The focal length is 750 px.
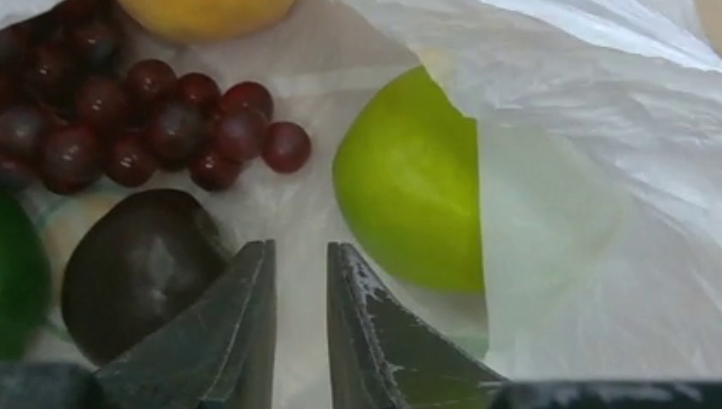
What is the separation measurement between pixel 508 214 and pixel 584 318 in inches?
1.67

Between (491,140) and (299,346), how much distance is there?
11.6cm

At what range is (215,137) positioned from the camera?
10.65 inches

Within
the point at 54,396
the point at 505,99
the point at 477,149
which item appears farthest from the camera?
the point at 477,149

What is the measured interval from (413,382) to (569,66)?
9.9 cm

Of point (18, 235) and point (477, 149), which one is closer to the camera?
point (477, 149)

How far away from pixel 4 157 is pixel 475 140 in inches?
6.85

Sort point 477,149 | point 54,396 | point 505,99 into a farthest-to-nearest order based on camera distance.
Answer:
point 477,149, point 505,99, point 54,396

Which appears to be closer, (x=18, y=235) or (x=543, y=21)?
(x=543, y=21)

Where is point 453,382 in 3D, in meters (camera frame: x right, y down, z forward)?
(0.009, 0.018, 0.081)

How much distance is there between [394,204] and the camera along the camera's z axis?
23.4 centimetres

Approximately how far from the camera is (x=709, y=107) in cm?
15.8

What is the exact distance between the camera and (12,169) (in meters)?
0.277

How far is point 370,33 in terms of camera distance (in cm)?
29.9

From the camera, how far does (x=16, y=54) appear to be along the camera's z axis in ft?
0.860

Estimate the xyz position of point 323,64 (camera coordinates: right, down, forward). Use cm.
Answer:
(-1.5, -5.7, 29.9)

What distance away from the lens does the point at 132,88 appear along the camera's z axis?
271mm

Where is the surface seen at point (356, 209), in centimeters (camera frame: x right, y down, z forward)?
(-0.2, 0.1, 24.5)

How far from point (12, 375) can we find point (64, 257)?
289 mm

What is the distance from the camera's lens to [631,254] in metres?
0.218

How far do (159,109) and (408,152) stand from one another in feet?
0.321

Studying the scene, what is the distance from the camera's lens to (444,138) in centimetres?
22.9

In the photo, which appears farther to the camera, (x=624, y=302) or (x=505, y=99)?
(x=624, y=302)
